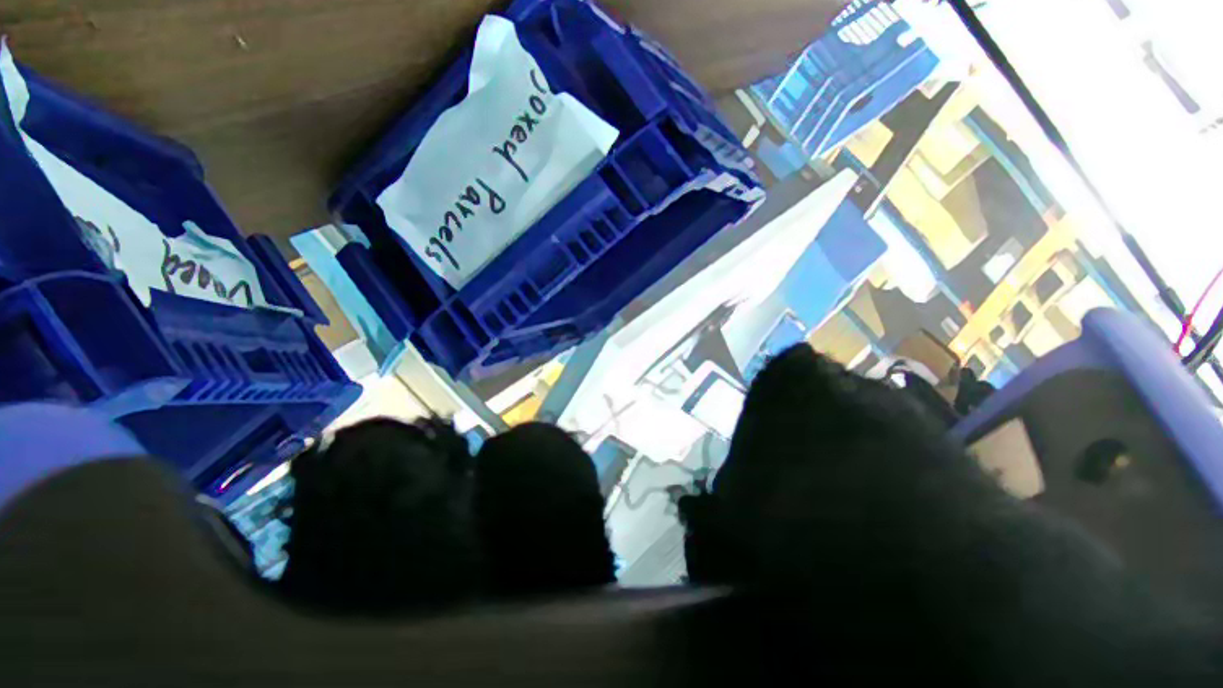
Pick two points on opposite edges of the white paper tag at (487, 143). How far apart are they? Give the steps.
True size ≈ 12.1 cm
Edge pixels: (396, 232), (547, 85)
Apparent size = sqrt((547 - 396)^2 + (232 - 85)^2) = 211 px
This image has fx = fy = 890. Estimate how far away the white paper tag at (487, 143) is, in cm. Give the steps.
Distance from the camera = focal length * true size / apparent size = 890 * 12.1 / 211 = 51.0 cm
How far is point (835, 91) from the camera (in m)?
1.078
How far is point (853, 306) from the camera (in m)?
0.997
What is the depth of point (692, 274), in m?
0.905
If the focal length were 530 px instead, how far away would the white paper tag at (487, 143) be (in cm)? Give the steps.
Distance from the camera = focal length * true size / apparent size = 530 * 12.1 / 211 = 30.4 cm
